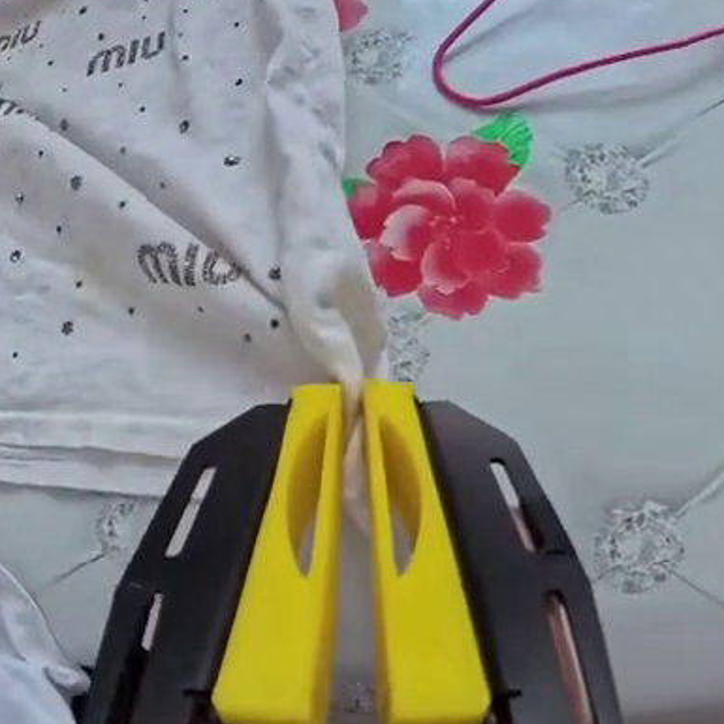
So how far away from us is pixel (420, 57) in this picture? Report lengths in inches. Approx. 10.4in.
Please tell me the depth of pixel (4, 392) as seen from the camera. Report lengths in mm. Approx. 243mm.
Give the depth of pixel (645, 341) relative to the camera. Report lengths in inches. Approx. 8.7in.
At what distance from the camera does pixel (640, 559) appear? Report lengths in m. Approx. 0.202m.
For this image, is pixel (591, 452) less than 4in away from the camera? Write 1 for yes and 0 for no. 0
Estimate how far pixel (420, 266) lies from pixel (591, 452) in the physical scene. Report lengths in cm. Approx. 11.2cm.
